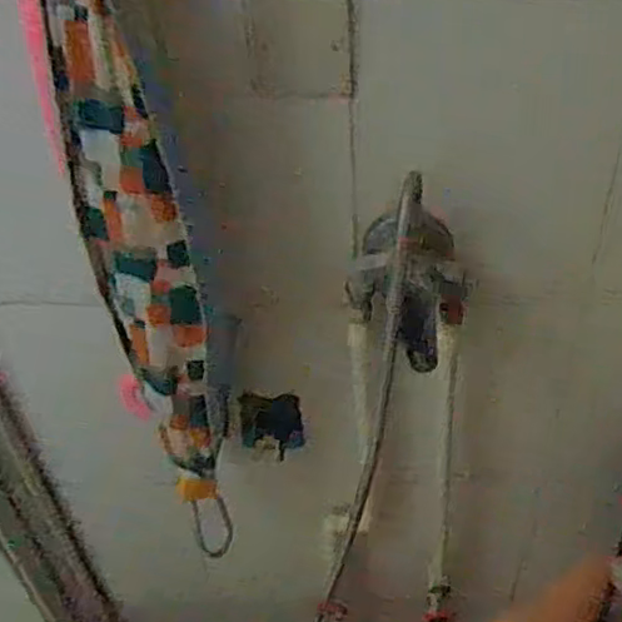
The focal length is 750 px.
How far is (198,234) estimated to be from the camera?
2.162 ft

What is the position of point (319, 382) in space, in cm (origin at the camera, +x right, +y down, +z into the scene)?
(1.6, 8.5, 89.6)

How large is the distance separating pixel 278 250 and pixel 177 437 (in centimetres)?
21.6

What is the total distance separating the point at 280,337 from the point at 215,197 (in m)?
0.207

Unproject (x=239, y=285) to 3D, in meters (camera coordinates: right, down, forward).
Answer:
(-0.063, -0.024, 0.737)

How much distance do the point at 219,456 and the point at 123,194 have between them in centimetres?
33.5

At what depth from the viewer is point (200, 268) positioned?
68.3cm

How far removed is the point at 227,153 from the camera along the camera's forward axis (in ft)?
2.095

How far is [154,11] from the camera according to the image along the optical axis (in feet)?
1.810

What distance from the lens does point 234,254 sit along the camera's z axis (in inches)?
27.90

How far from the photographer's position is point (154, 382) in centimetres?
74.6

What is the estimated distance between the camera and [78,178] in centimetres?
63.3

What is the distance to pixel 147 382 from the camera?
29.65 inches

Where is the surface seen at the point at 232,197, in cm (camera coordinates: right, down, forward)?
(-6.4, -10.0, 67.0)

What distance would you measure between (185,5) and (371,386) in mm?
402

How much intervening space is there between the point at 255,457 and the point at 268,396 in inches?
3.41

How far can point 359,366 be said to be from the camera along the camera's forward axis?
0.776 m
